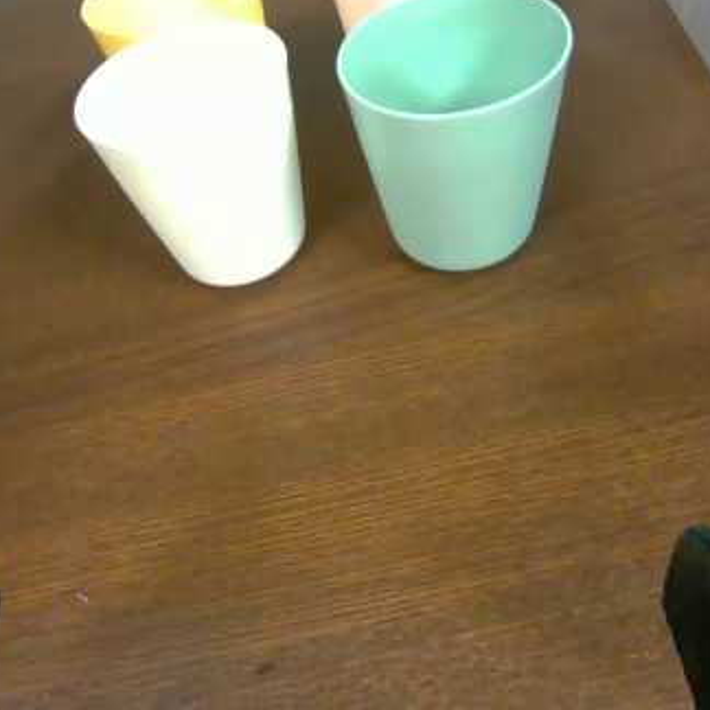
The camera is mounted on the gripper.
- the green cup located at (452, 62) distance from fingertips (centimeters): 22.5
- the white cup located at (185, 108) sideways correction (centimeters; count right as positive): -5.9
- approach-axis distance from fingertips to the white cup located at (185, 108) (centimeters): 21.8
- EE-frame vertical error the white cup located at (185, 108) (centimeters; use signs: + is down): -2.3
